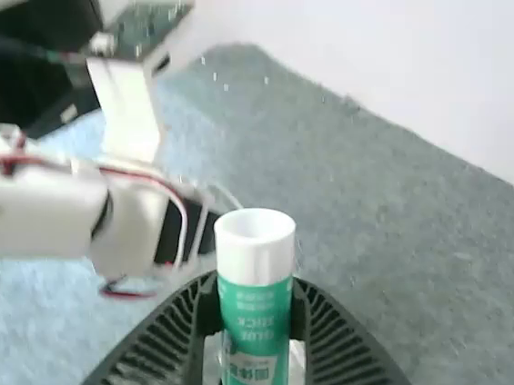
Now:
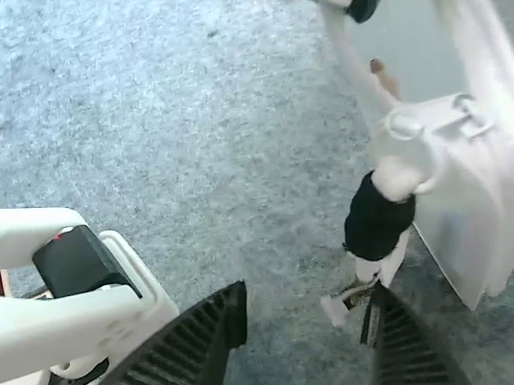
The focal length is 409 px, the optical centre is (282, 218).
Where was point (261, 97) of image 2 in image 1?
hidden
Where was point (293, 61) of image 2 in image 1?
hidden
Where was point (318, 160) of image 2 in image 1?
hidden
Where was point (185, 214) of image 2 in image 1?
hidden
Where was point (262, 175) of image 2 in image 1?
hidden
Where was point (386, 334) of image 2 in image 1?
on the gripper
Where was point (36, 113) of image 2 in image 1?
out of view
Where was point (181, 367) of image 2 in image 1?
on the gripper
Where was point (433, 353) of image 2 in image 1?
on the gripper
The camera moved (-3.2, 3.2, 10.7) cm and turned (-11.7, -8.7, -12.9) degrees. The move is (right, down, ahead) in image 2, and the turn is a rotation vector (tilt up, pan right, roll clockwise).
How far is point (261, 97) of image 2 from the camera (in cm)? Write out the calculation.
In image 1: hidden, so can't triangulate
Depth by eye ≈ 40.5 cm
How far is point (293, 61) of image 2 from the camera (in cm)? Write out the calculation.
In image 1: hidden, so can't triangulate
Depth by eye ≈ 43.1 cm
